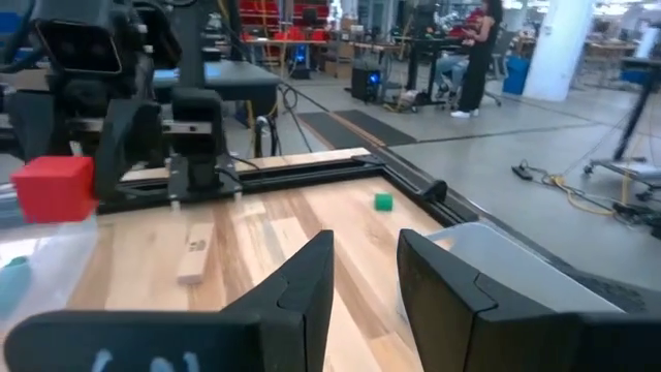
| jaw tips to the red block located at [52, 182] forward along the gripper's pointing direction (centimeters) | 8 |
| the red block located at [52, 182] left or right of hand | left |
